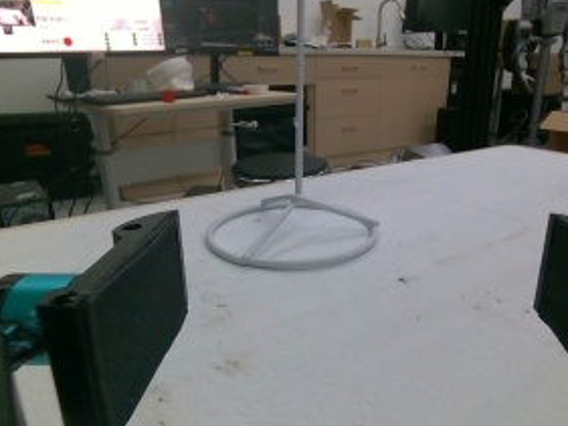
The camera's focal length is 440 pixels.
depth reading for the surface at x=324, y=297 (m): 0.3
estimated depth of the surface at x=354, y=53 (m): 3.0
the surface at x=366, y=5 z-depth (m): 3.4
